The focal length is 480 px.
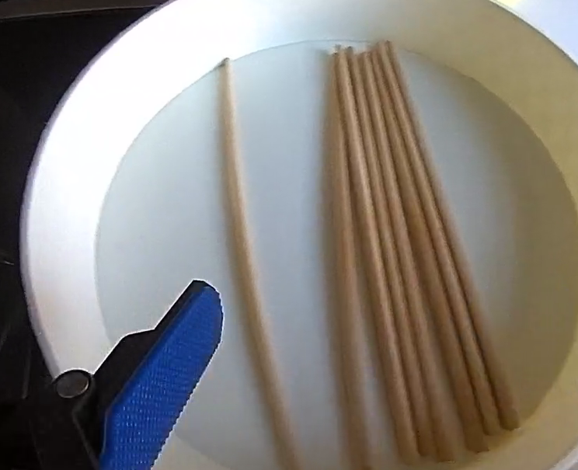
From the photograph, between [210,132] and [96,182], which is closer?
[96,182]

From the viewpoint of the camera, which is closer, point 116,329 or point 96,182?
point 116,329

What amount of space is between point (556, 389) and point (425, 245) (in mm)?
96

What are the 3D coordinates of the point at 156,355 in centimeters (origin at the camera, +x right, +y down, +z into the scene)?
(-2.7, 2.4, 9.0)

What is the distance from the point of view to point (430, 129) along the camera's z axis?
10.13 inches

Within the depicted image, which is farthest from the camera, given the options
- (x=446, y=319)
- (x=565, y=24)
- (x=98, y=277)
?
(x=565, y=24)

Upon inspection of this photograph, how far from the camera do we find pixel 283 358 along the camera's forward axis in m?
0.213

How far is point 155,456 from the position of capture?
0.085m

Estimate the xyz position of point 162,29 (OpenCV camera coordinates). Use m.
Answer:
(-0.075, -0.108, 0.242)

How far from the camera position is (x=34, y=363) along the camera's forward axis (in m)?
0.232

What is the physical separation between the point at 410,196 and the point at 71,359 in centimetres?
17.7

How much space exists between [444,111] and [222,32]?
5.63 inches

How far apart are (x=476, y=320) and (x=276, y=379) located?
96 mm

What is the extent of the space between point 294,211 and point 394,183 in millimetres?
54

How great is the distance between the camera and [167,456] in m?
0.173

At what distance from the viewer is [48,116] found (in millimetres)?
312

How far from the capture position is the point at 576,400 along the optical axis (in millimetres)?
163

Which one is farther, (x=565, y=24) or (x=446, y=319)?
(x=565, y=24)

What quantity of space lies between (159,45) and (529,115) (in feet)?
0.728

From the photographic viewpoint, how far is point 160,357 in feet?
0.296

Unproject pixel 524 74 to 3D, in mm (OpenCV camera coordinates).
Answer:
(134, -92, 238)

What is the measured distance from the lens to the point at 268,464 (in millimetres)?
193

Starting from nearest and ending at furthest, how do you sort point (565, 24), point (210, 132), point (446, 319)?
point (446, 319)
point (210, 132)
point (565, 24)
